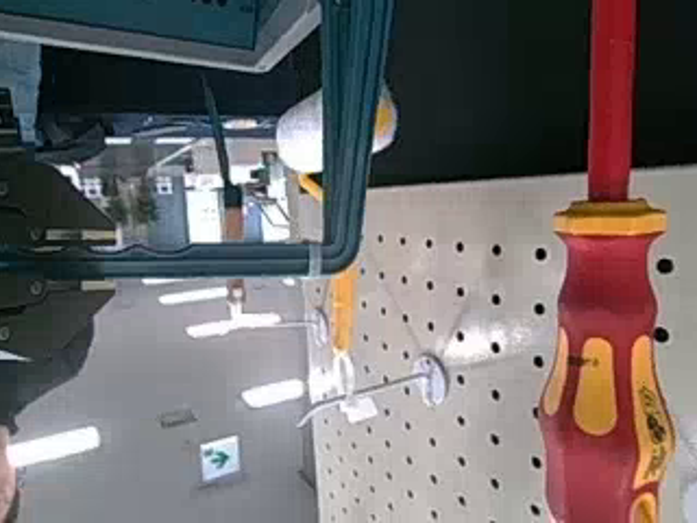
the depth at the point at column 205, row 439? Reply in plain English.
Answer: I'd say 3.21 m.
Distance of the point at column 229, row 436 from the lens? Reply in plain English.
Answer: Somewhere near 3.29 m.
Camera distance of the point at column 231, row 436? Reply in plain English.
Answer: 3.30 m from the camera.
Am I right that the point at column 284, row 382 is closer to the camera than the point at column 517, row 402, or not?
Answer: No
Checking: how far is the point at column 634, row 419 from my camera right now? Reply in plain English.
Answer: Maybe 0.13 m.
